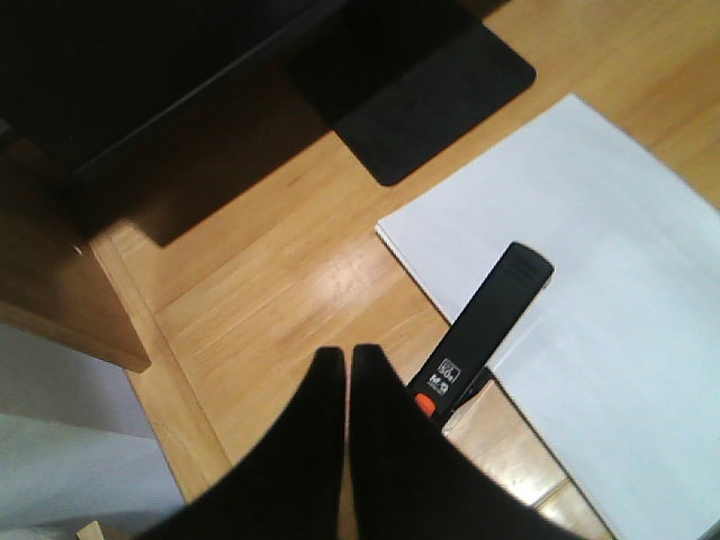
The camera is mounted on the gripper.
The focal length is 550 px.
Estimate the extra distance from the camera to point x=682, y=54 compared with point x=388, y=408. [m]
Answer:
Point x=682, y=54 is farther by 0.392 m.
What's the range from the camera to point x=186, y=434 in m?
Answer:
Somewhere near 0.445 m.
How far is point x=154, y=18 from where the picture was taken in m?
Answer:
Somewhere near 0.313 m.
I'm wondering how far point x=388, y=408 is from point x=642, y=151. [m]
Answer:
roughly 0.446 m
Report the depth value at point x=677, y=110. [m]
Answer:
0.460 m, roughly.
camera to point x=183, y=371 distance pls
[m]
Answer:
Roughly 0.468 m.
Tell me the distance between the camera and point x=642, y=151. [m]
Answer:
Around 0.450 m.
